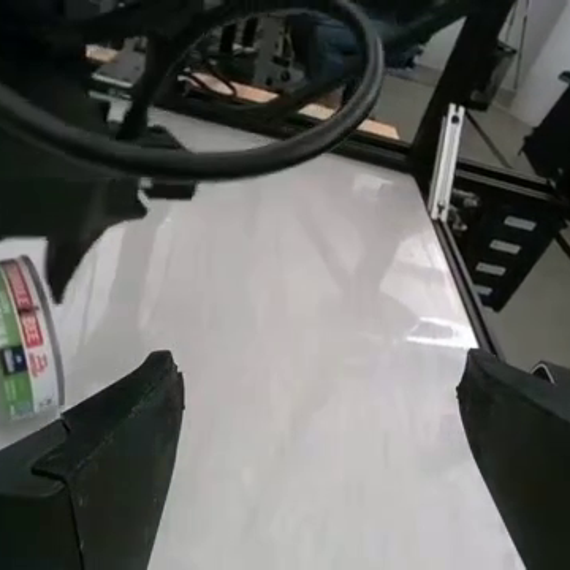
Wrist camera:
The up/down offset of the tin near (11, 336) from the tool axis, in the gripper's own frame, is 2 inches down.
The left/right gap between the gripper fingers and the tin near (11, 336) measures 5 inches to the left.
